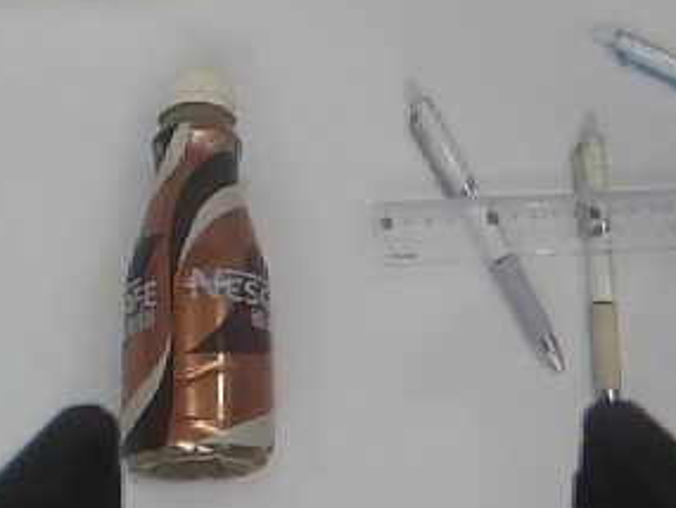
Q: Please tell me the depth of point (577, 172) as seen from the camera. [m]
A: The depth is 0.549 metres.
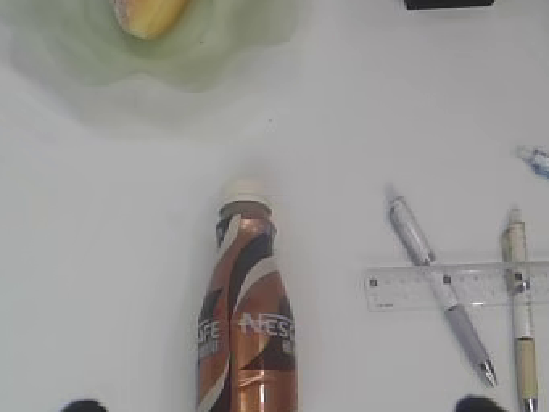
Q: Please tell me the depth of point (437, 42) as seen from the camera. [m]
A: The depth is 0.612 metres.
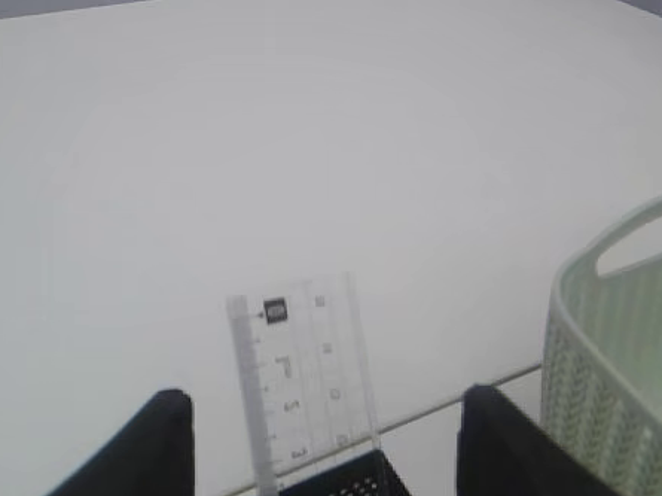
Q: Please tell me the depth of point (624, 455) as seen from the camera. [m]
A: The depth is 0.222 metres.
